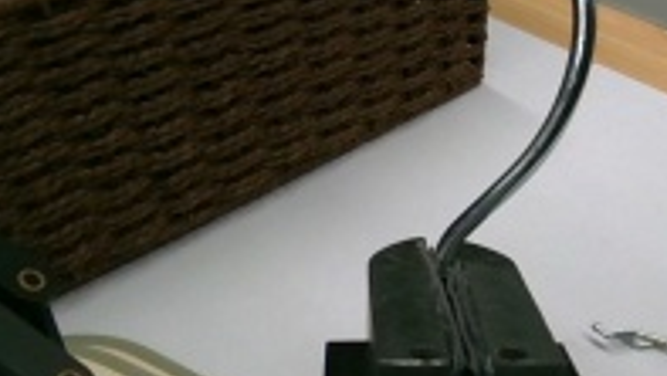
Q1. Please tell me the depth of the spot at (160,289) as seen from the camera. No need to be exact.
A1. 31 centimetres

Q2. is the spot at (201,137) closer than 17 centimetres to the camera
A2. No

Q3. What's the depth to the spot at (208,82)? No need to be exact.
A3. 31 centimetres

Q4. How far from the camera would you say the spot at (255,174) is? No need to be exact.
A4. 34 centimetres

